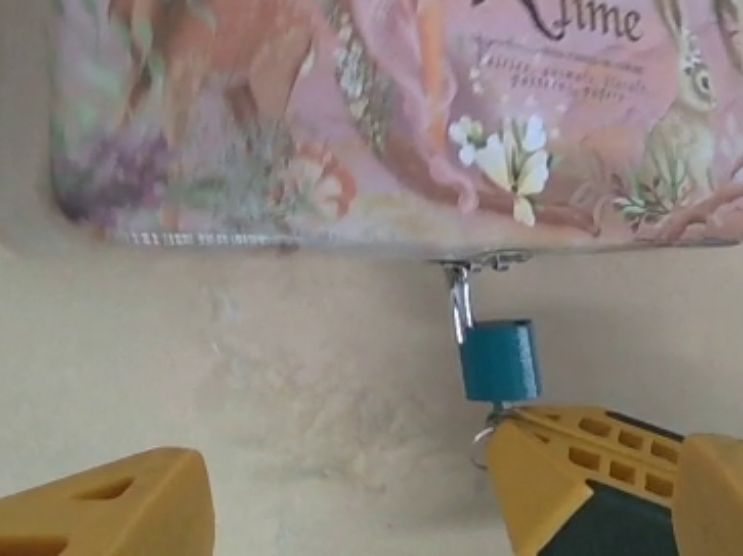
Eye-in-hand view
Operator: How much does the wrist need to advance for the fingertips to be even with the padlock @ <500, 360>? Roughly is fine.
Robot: 14 cm
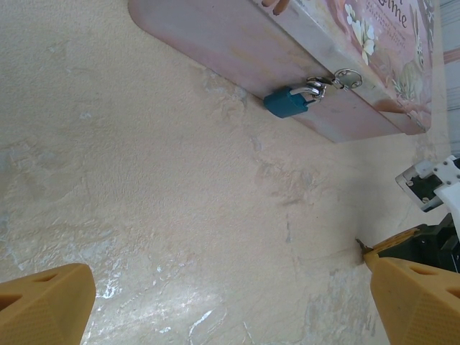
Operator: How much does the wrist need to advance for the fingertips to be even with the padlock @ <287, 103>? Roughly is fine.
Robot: 14 cm
